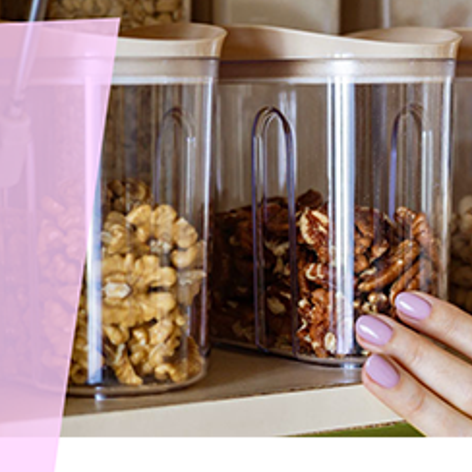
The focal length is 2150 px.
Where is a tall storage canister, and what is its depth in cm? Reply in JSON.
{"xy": [327, 186], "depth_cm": 108.0}
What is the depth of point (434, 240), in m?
1.104
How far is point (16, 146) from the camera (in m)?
1.004
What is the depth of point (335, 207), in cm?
107.8
